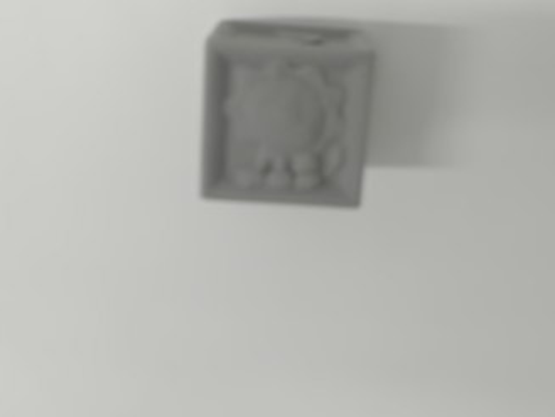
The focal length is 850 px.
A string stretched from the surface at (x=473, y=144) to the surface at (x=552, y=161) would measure 1.3 in.
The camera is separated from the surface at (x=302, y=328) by 13.9 in.
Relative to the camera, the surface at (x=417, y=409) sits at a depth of 14.3 in.
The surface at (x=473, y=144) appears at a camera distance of 12.9 in.
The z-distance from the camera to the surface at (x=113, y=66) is 12.7 in.
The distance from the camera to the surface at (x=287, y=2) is 12.3 in.
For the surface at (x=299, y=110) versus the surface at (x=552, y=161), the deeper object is the surface at (x=552, y=161).
